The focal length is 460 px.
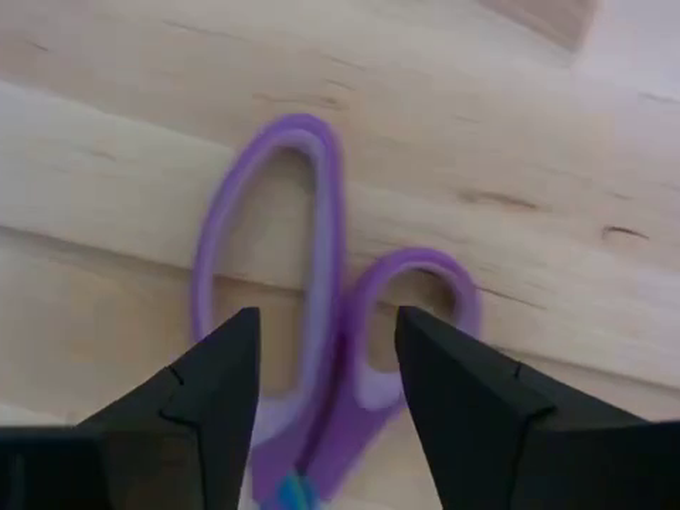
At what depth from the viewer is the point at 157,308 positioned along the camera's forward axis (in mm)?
129

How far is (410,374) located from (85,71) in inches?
4.61

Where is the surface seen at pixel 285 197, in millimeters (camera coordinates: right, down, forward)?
(-16, -16, 130)

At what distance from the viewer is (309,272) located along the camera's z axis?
0.13m

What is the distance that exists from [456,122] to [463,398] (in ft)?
0.28

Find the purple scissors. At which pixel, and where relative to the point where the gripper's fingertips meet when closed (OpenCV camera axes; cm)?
(319, 326), offset (-0.6, 0.0, 1.2)

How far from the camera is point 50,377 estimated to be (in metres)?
0.13

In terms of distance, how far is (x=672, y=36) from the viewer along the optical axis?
140 millimetres

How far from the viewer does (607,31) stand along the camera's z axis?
138 millimetres

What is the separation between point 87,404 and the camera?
0.13 metres

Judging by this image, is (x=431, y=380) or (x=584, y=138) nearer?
(x=431, y=380)

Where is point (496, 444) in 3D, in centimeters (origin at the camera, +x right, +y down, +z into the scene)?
(2.3, 2.8, 6.9)

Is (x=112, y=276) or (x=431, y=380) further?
(x=112, y=276)

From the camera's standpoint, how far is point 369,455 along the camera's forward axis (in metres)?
0.14

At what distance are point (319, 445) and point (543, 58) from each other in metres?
0.12

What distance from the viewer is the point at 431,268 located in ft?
0.42

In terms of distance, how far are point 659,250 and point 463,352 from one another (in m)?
0.10

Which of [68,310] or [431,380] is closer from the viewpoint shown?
[431,380]
